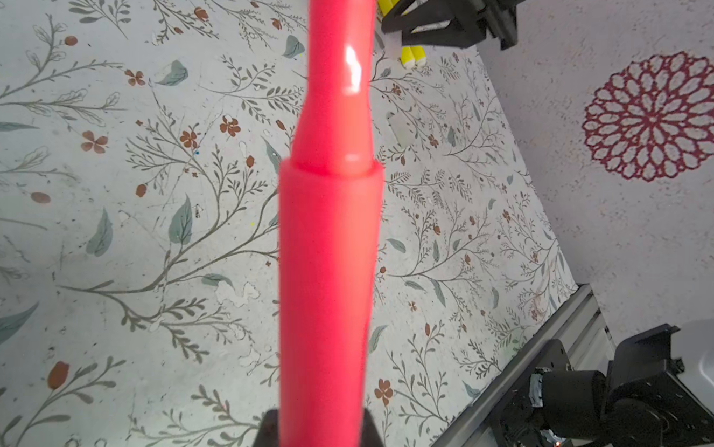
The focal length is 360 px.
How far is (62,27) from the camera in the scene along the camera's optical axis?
205mm

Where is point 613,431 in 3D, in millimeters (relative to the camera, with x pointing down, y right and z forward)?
(177, 230, 357)

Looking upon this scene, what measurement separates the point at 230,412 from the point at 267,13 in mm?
316

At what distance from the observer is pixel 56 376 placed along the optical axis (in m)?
0.16

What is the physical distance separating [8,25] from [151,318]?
0.18 meters

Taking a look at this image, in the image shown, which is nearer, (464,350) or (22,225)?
(22,225)

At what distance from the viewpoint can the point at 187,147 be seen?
0.783ft

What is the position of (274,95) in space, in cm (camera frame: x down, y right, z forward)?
(-10.4, -7.4, 30.8)

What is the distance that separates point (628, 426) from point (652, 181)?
39.6cm

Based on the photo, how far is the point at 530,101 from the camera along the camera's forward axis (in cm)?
69.0

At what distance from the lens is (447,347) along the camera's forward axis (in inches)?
14.36

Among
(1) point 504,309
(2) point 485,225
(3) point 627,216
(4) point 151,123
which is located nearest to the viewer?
(4) point 151,123

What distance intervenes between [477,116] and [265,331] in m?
0.48

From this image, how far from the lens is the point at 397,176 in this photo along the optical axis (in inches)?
15.51

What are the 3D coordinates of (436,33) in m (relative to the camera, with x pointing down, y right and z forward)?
(-0.159, 0.069, 0.332)

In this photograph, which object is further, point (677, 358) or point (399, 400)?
point (677, 358)

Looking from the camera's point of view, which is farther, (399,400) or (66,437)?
(399,400)

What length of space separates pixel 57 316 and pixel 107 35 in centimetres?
17.0

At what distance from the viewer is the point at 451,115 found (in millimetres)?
524

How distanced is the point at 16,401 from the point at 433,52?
56.9cm

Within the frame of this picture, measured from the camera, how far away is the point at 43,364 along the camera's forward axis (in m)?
0.16

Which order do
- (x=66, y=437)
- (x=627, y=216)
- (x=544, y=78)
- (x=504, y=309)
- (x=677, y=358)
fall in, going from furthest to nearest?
(x=544, y=78) → (x=627, y=216) → (x=504, y=309) → (x=677, y=358) → (x=66, y=437)

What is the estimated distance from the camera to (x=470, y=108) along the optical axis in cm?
57.7
